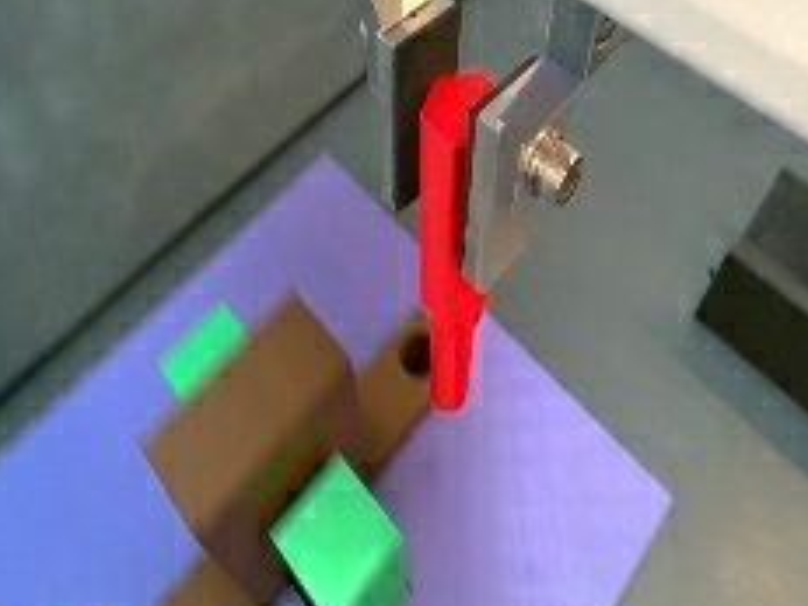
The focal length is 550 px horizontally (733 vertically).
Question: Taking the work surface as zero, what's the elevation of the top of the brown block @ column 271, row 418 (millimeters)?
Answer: 133

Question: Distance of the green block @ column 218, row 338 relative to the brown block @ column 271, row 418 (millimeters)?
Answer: 55

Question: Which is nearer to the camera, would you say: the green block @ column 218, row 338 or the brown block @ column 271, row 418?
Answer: brown block

